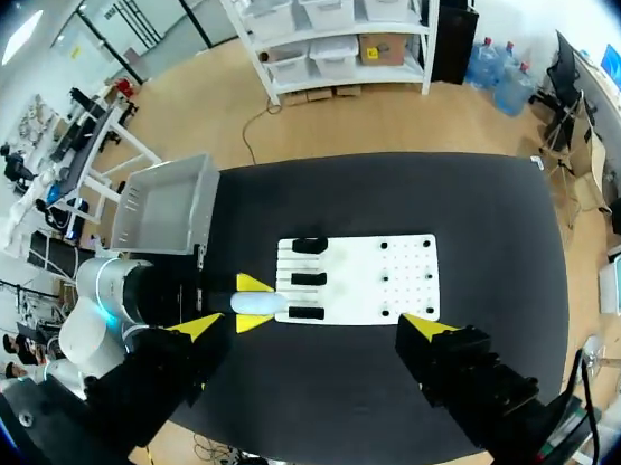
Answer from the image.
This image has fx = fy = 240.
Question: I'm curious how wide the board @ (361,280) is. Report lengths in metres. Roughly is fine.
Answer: 0.16

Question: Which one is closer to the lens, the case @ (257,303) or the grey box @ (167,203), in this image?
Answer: case

